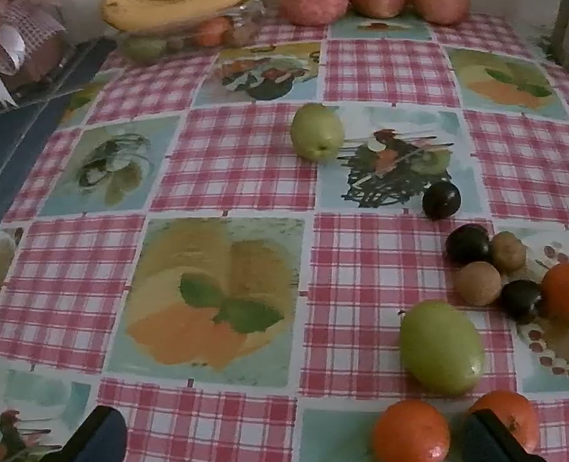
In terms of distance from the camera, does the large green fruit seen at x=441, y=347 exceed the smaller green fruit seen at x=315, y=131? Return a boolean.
false
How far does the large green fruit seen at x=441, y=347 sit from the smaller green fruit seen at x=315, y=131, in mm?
Straight line: 169 mm.
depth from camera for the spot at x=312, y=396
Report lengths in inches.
I'd estimate 7.8 in.
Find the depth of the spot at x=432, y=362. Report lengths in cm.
The depth is 17.4 cm.
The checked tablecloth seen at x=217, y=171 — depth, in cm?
That's 31.0 cm.
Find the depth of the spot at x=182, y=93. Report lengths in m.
Its depth is about 0.382 m.
